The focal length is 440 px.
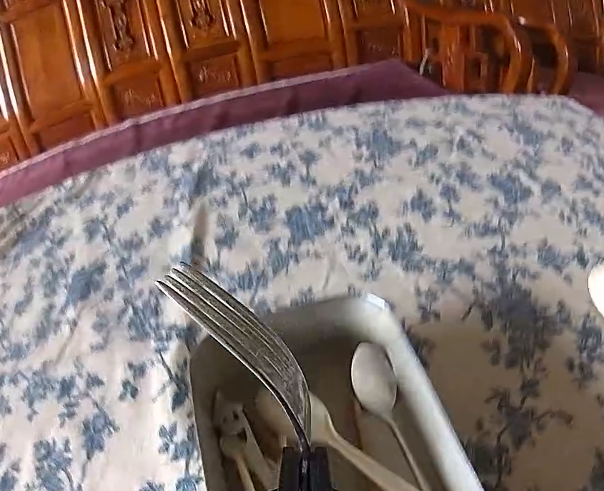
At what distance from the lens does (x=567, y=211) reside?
0.415 meters

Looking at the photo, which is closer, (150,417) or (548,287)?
(150,417)

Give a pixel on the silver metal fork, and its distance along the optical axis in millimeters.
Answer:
(241, 336), 126 millimeters

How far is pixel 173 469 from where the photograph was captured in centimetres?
24.0

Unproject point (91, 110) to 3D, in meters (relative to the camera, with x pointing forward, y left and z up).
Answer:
(1.151, 0.601, 0.427)

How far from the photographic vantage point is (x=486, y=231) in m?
0.395

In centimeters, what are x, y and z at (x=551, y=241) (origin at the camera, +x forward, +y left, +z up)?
(37.6, -23.7, 1.5)

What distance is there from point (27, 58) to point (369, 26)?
99.7cm

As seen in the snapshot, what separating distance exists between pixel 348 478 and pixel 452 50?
3.433ft

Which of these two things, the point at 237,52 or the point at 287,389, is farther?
the point at 237,52

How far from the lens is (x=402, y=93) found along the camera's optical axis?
3.374 feet

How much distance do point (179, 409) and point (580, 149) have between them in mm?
608

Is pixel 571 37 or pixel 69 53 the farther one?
pixel 571 37

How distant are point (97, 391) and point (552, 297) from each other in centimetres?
37.1

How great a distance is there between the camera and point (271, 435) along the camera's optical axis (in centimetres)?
24.8

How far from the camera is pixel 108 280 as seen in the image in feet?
1.320

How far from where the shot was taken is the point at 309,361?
28.7cm

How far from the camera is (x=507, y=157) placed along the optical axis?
1.686ft
